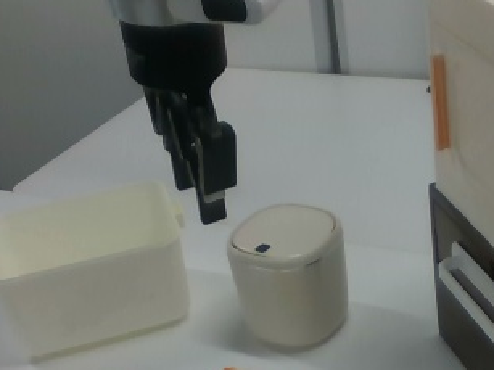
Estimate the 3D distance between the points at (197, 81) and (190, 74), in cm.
0.7
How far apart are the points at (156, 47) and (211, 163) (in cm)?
9.2
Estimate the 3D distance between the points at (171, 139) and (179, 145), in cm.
5.2
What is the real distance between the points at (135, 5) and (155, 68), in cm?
5.0
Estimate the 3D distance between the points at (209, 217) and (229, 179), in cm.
4.8
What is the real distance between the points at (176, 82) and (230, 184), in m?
0.09
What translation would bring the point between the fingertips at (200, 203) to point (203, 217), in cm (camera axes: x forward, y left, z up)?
-3.2, -0.6, -1.5
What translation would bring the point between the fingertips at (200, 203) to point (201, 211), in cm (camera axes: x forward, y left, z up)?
-3.6, -0.5, -1.0
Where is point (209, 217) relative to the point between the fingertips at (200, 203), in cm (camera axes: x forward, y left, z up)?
-3.8, -1.2, -1.5
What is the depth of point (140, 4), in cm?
66.6
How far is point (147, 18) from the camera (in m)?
0.67
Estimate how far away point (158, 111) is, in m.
0.77
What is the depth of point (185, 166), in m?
0.83
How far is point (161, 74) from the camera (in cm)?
70.6
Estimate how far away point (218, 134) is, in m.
0.71
